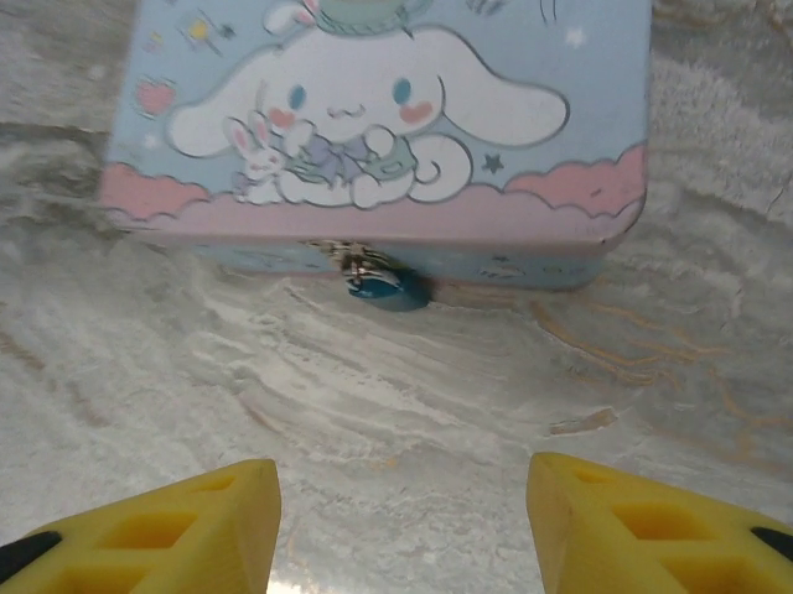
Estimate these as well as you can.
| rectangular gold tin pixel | Not in this picture. |
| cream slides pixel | No cream slides visible. |
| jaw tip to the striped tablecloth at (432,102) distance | Not in the image. |
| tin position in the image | (372,113) |
